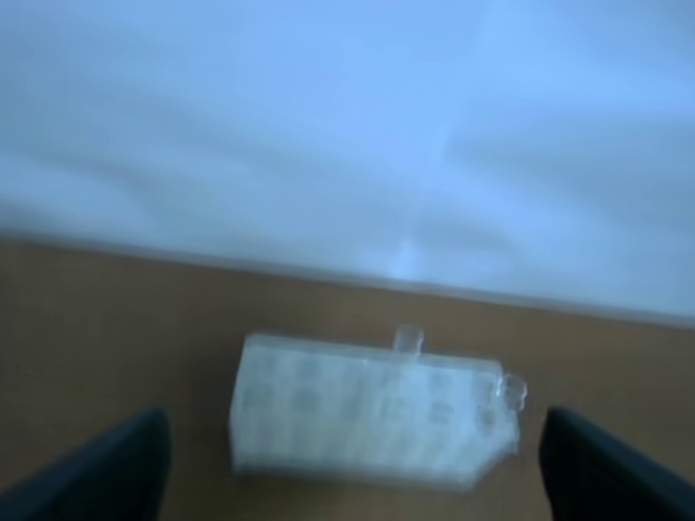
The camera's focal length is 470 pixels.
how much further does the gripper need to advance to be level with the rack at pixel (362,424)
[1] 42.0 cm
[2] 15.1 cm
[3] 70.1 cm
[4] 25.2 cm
2

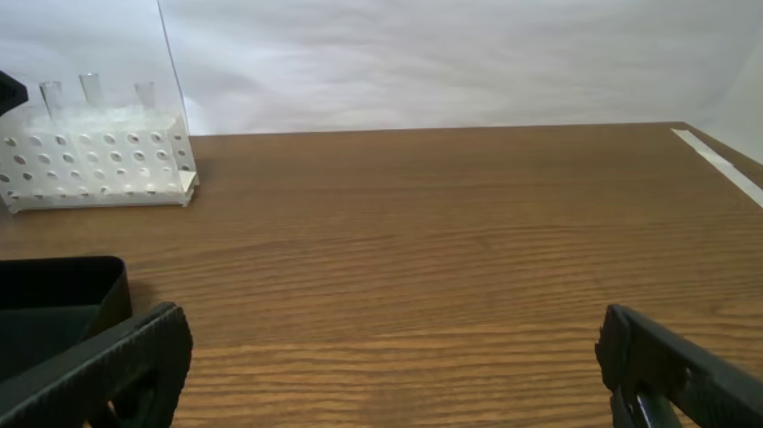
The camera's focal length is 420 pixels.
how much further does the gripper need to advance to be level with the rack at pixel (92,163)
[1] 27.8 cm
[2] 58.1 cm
1

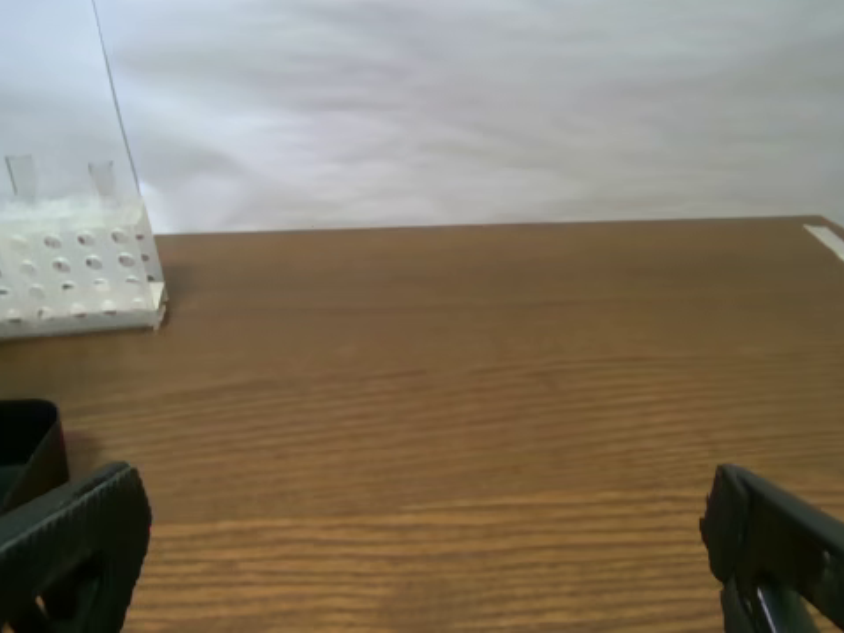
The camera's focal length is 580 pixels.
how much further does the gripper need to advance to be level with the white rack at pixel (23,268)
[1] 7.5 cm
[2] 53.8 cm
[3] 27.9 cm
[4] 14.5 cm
3

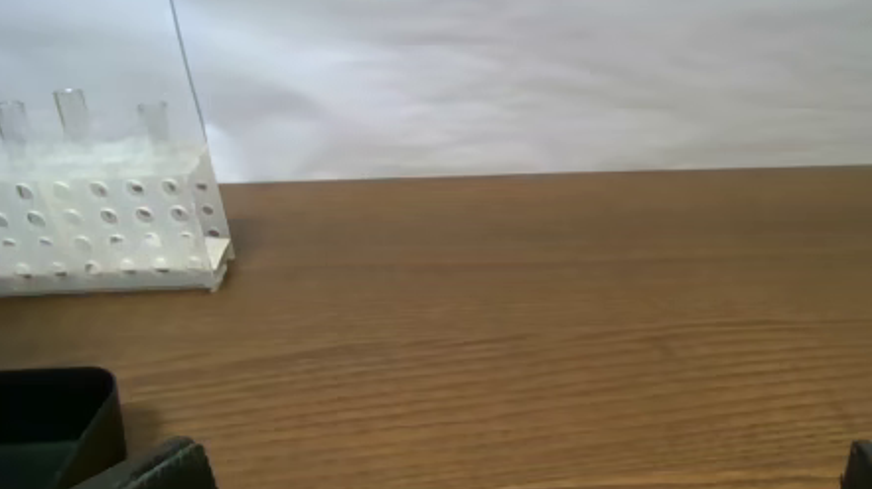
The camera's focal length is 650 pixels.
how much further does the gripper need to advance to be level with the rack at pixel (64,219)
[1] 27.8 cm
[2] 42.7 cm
1

